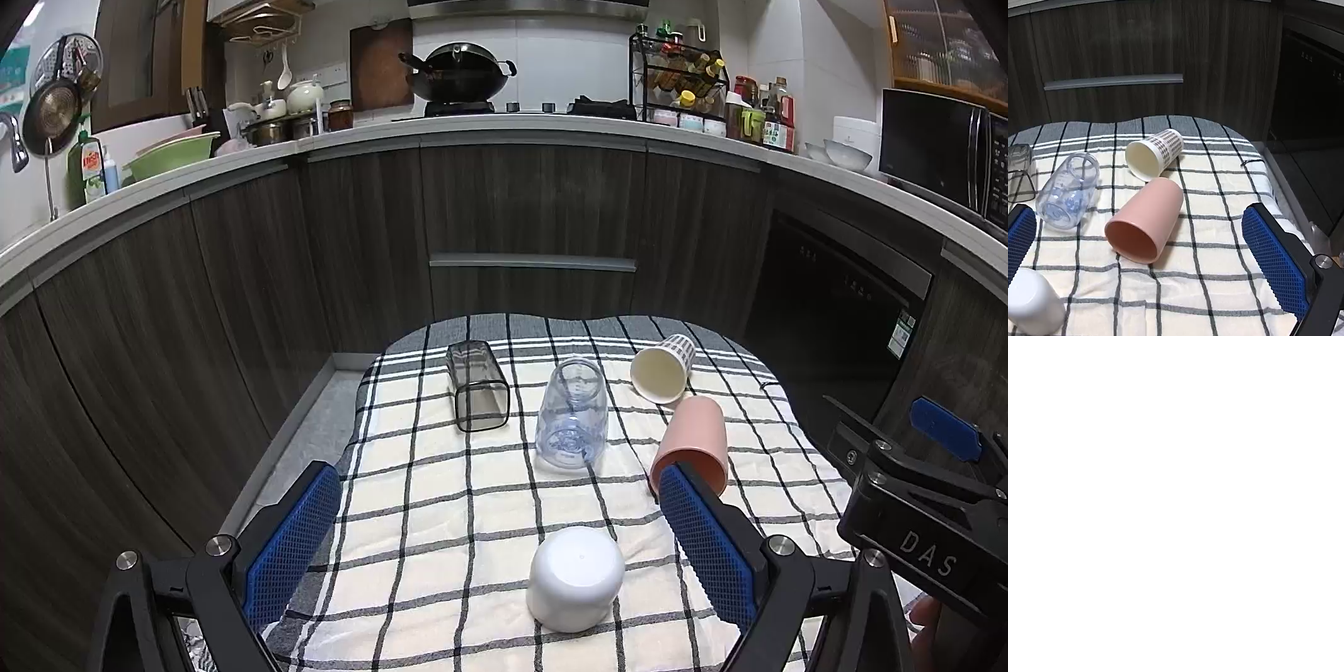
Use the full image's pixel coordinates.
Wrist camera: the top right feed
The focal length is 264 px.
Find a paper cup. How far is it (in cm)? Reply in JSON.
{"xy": [1154, 153], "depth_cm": 40.9}
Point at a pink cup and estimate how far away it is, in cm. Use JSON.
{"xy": [1145, 223], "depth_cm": 28.2}
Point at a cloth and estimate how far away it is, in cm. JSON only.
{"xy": [1177, 308], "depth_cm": 24.7}
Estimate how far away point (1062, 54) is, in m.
1.006
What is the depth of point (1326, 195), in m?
0.646
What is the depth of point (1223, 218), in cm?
35.8
